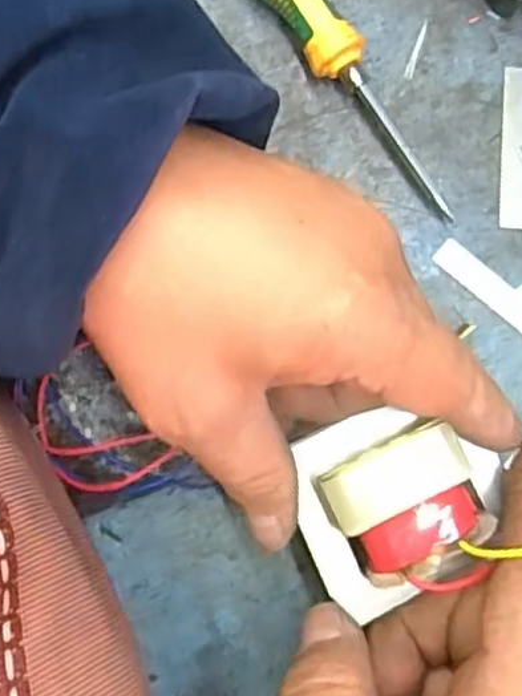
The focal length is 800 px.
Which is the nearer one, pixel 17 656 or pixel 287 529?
pixel 17 656

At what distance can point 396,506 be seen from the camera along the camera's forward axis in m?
0.247

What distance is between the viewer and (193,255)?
203 mm

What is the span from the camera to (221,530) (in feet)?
1.008

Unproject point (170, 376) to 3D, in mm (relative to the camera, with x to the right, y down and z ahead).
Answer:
(-23, 6, 215)

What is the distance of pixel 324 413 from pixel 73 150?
12.1 cm

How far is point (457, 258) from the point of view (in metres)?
0.307

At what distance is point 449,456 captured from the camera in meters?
0.246

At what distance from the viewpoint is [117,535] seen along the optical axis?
30.9 centimetres

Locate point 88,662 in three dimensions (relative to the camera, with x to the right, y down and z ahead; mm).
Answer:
(-45, 79, 231)

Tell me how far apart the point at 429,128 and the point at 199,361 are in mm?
157

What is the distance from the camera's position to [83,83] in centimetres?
20.5

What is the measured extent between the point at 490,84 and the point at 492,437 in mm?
146

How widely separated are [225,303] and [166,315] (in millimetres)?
16

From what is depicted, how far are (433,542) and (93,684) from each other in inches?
3.98

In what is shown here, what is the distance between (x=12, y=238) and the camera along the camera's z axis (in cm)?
20.0

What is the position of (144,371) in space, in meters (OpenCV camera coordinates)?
(-0.030, 0.005, 0.215)

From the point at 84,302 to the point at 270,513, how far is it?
3.63 inches

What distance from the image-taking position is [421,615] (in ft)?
0.853
